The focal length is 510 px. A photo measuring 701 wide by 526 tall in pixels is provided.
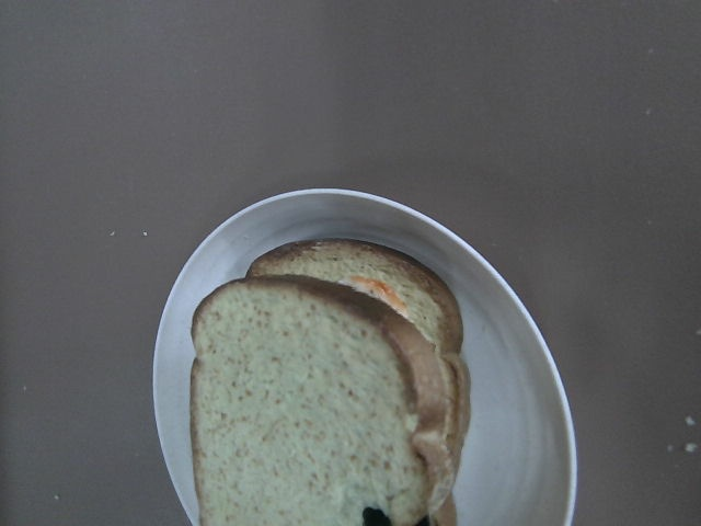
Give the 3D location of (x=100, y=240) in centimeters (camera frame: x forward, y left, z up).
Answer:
(32.0, 15.9, 1.3)

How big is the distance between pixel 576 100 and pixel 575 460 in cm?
13.2

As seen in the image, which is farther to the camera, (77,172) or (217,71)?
(77,172)

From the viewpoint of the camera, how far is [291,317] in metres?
0.16

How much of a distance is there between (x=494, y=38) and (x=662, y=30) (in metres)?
0.06

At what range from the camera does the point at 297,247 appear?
0.23m

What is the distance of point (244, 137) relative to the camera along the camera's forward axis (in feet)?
0.86

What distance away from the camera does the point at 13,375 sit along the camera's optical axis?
37.7 cm

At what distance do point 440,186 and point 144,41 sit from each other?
0.20 metres

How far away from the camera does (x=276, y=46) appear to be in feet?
0.82

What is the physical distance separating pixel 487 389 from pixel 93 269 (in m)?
0.26

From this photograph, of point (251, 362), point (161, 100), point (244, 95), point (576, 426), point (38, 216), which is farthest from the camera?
point (38, 216)

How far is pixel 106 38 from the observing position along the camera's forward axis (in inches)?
12.08

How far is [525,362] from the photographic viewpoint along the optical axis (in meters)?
0.19

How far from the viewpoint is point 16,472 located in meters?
0.39

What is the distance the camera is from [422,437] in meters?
0.14

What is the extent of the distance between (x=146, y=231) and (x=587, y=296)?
0.24 metres

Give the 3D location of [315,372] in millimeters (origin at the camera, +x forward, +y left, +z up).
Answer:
(158, 11, -35)

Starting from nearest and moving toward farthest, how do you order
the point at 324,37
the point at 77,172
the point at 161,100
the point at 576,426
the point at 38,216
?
1. the point at 576,426
2. the point at 324,37
3. the point at 161,100
4. the point at 77,172
5. the point at 38,216

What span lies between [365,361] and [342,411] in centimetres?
1.8

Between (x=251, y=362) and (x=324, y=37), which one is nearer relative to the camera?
(x=251, y=362)

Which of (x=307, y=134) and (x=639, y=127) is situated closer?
(x=639, y=127)

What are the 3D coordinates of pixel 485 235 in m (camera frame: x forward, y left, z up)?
(0.209, -0.055, 0.011)
